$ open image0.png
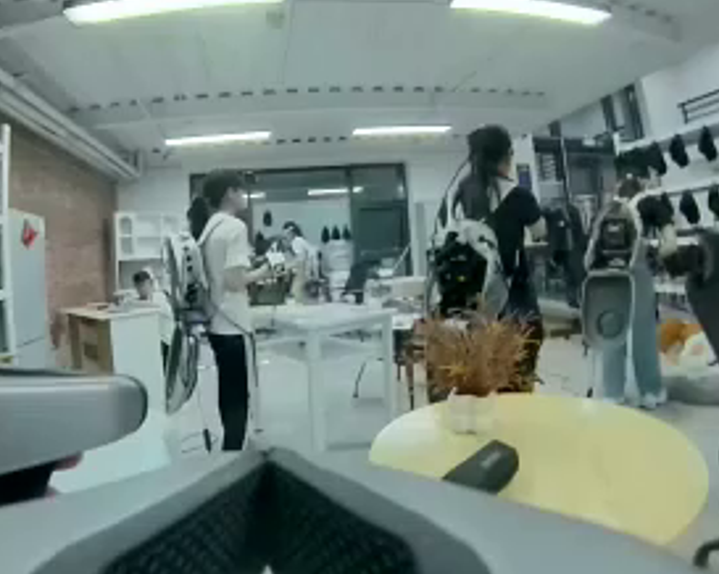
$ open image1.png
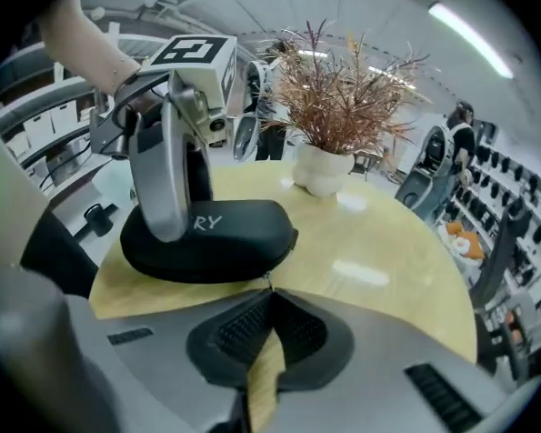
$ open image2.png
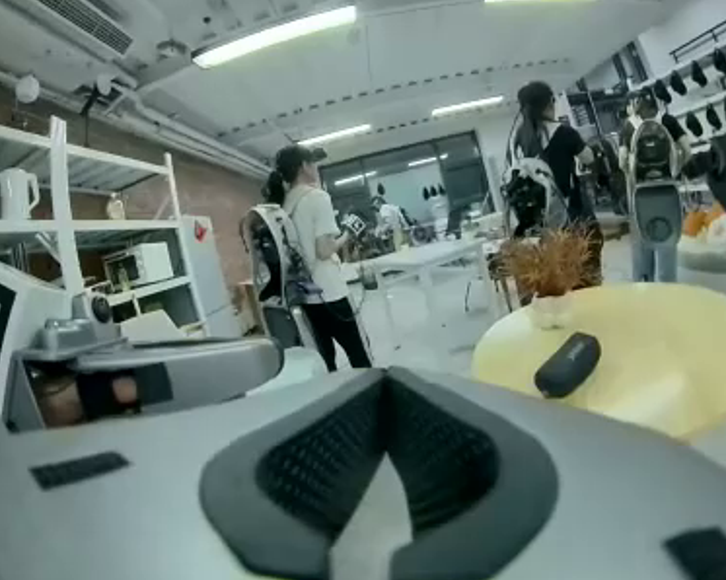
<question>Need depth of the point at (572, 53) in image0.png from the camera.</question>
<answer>11.5 ft</answer>
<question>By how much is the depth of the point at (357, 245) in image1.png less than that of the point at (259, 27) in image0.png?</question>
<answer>8.0 ft</answer>
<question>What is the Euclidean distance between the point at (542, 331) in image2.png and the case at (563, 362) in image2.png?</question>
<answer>0.8 ft</answer>
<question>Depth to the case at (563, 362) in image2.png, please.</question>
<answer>1.4 ft</answer>
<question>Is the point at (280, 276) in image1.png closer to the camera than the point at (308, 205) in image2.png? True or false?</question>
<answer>True</answer>
